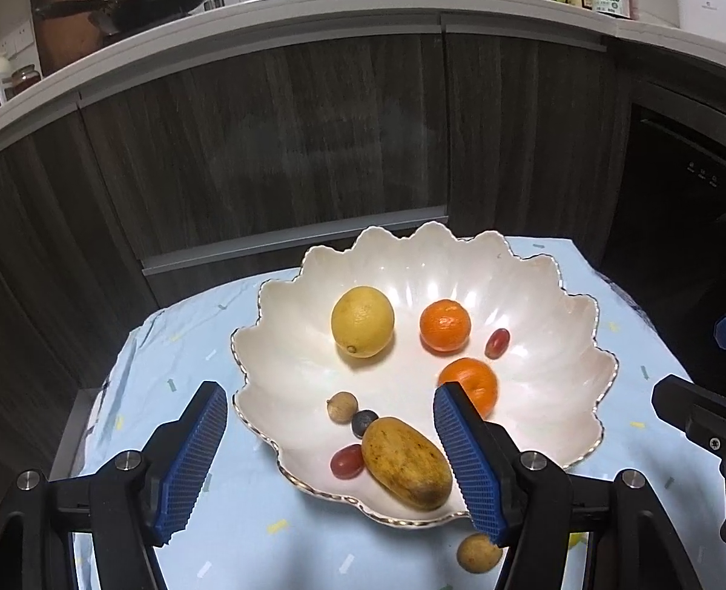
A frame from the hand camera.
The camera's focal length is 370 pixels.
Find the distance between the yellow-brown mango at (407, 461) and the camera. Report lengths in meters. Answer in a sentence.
The yellow-brown mango at (407, 461) appears at a camera distance of 0.200 m.
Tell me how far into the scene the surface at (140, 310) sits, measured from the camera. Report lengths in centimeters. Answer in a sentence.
Along the camera's viewing axis, the surface at (140, 310) is 66.9 cm out.
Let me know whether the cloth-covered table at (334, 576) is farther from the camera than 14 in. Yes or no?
No
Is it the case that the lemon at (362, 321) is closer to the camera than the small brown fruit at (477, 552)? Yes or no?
No
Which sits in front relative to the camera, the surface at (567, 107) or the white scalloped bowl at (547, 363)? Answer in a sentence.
From the camera's viewpoint, the closer of the surface at (567, 107) and the white scalloped bowl at (547, 363) is the white scalloped bowl at (547, 363).
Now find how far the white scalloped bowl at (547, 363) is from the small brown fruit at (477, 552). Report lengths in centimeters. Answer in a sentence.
The distance of the small brown fruit at (477, 552) from the white scalloped bowl at (547, 363) is about 16.7 cm.
